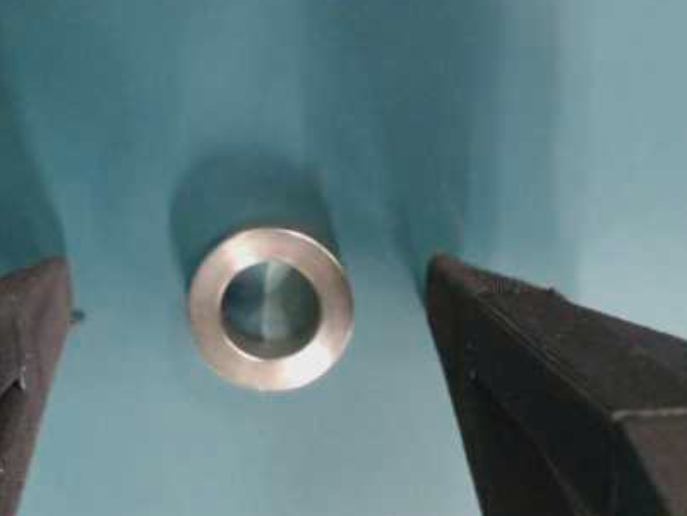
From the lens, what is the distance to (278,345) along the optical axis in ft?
0.541

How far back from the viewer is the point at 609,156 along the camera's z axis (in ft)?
0.543

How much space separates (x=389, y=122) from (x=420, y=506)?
0.060 meters

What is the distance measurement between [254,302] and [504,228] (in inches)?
1.55

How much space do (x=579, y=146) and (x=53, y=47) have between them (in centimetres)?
7.9

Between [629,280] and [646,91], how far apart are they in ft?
0.094

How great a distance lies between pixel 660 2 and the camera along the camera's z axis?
16.3 cm

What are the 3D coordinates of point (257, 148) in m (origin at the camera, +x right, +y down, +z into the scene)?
(-0.013, -0.016, 0.161)

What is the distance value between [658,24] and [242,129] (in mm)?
63

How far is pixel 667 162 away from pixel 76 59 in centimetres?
8.9

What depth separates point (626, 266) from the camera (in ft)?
0.553

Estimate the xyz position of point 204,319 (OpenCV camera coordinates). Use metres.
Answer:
(-0.020, 0.009, 0.158)

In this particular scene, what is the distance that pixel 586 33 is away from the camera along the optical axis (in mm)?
162

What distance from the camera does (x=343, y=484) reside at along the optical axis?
0.560 feet

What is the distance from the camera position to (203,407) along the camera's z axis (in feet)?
0.547

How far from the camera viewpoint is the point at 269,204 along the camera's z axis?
0.162 meters

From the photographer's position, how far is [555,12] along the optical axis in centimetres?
16.2

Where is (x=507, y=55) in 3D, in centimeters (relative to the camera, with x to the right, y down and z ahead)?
(2.4, -3.0, 16.2)
